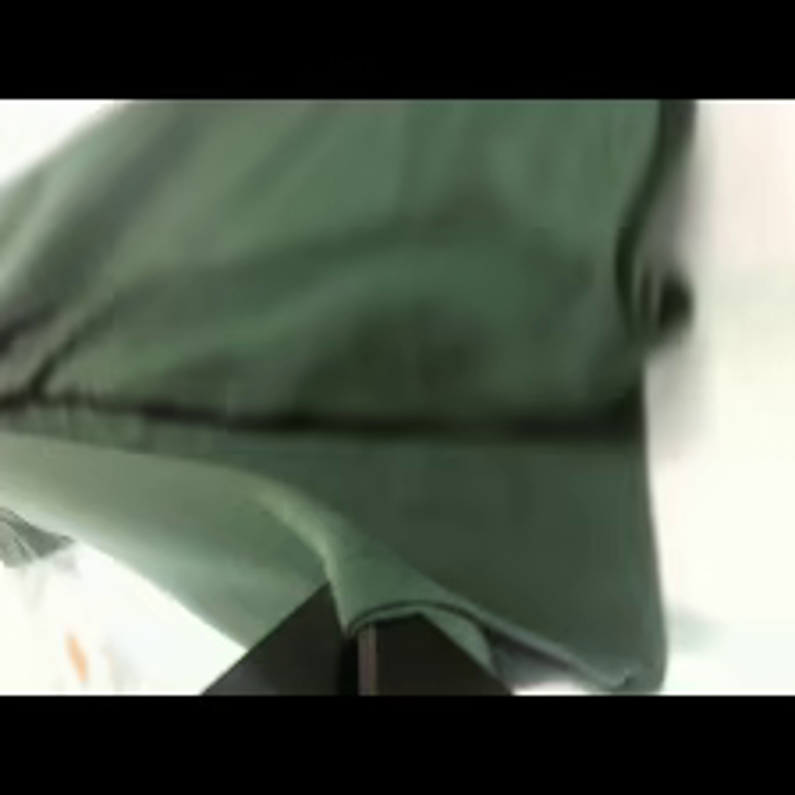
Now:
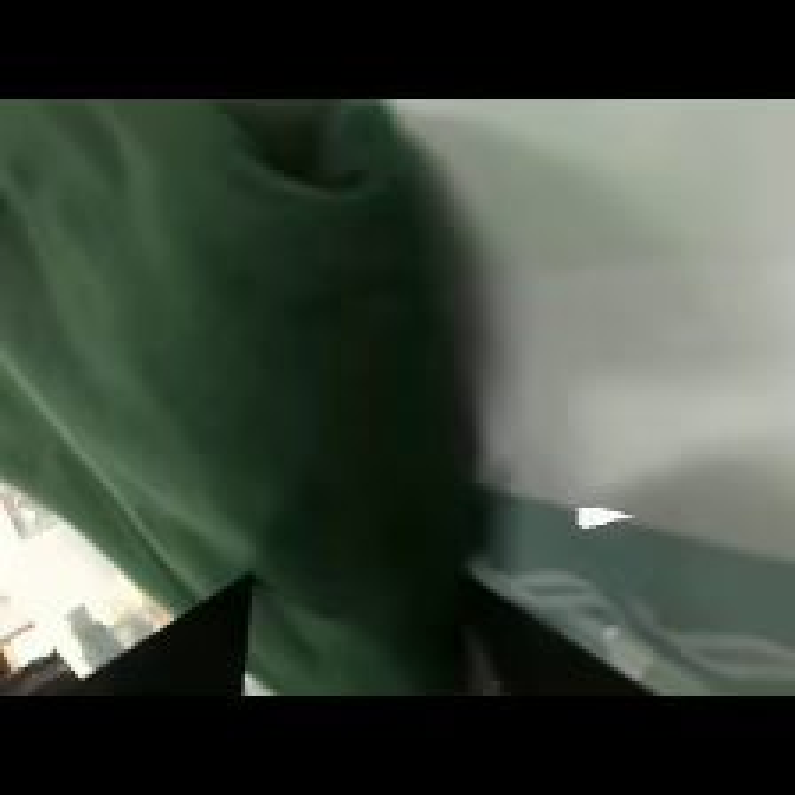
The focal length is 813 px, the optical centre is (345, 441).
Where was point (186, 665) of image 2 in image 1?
on the gripper
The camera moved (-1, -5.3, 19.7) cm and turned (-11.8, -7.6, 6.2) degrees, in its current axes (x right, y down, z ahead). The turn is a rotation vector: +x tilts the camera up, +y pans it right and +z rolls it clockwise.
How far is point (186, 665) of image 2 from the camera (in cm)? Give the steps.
Same point in image 1: it moves with the camera, so can't triangulate
Depth by eye ≈ 14.2 cm
